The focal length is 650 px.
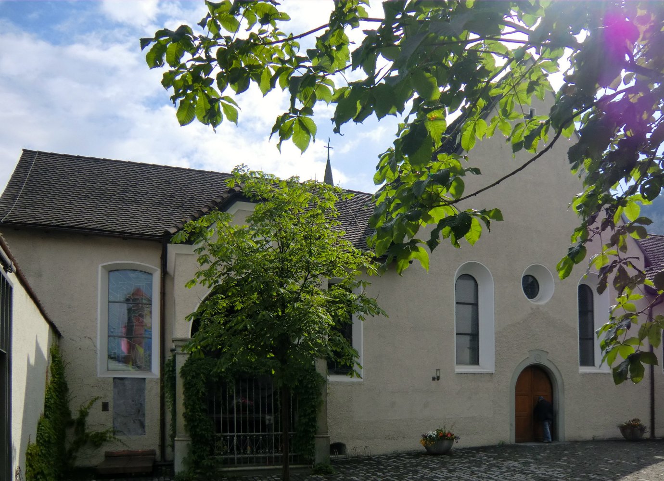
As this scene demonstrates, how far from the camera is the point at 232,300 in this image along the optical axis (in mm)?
10828

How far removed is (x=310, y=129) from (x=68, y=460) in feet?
42.0

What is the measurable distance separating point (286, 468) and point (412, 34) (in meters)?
9.12

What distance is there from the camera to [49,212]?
15.6 meters

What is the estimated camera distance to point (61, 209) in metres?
15.9

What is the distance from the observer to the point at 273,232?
11.2m

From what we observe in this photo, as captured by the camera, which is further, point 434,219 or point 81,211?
point 81,211

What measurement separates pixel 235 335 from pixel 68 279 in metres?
6.54

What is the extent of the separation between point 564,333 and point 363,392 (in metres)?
6.78

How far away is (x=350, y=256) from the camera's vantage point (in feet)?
36.9

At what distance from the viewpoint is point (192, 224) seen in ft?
36.4

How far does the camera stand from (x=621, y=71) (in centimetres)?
366

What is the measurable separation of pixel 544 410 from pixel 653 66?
15712 mm

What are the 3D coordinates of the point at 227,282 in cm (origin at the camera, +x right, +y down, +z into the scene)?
(-173, 69, 1073)

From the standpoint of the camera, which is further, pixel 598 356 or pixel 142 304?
pixel 598 356

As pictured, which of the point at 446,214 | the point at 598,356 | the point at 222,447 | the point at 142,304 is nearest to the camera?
the point at 446,214

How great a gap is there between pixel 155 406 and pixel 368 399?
5172 millimetres

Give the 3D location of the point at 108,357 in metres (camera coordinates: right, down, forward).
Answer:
(-5.35, 2.81, 15.53)

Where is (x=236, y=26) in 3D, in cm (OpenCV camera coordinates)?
(-62, -140, 422)

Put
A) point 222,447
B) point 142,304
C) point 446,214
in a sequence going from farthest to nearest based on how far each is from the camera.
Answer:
point 142,304 > point 222,447 > point 446,214

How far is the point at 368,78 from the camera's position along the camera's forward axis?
332 cm

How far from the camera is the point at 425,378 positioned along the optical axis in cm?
1695

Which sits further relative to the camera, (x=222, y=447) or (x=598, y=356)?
(x=598, y=356)
